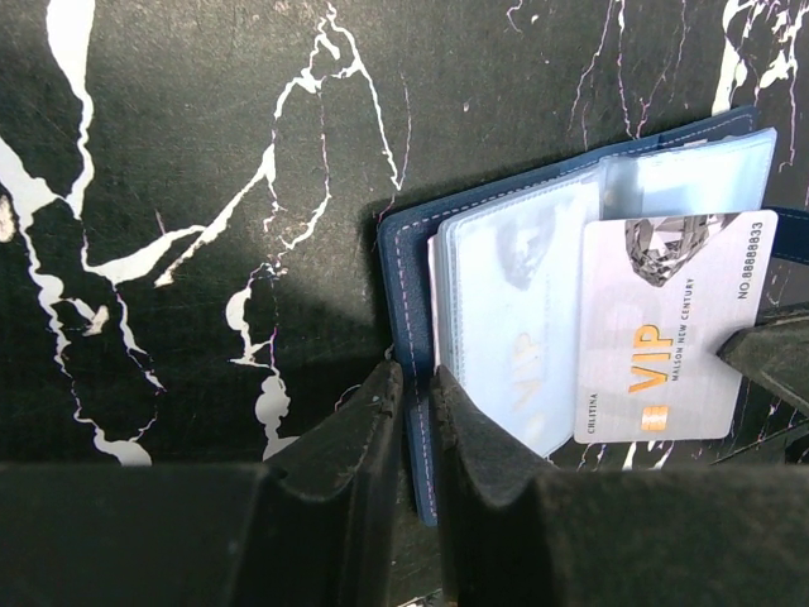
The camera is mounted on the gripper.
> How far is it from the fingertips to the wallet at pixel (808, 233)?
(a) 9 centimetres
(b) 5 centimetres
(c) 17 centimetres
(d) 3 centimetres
(c) 17 centimetres
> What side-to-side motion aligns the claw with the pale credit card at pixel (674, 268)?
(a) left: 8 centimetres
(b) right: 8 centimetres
(b) right: 8 centimetres
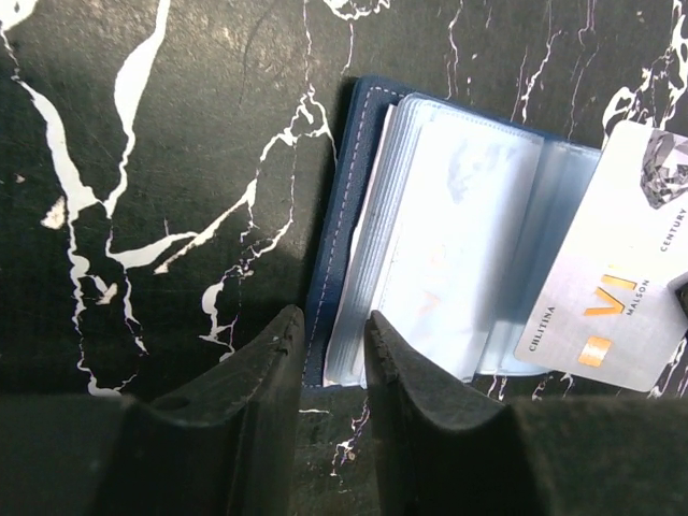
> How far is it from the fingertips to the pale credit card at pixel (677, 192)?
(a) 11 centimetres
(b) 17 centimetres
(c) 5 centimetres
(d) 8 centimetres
(a) 11 centimetres
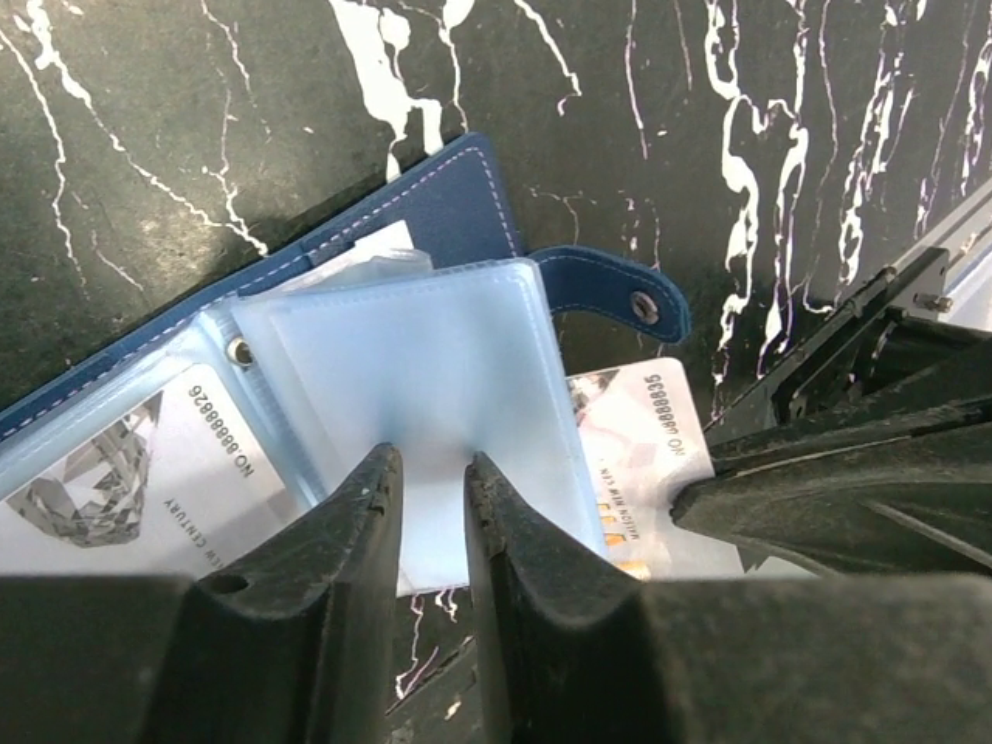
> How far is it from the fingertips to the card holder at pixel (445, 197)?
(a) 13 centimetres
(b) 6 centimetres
(b) 6 centimetres
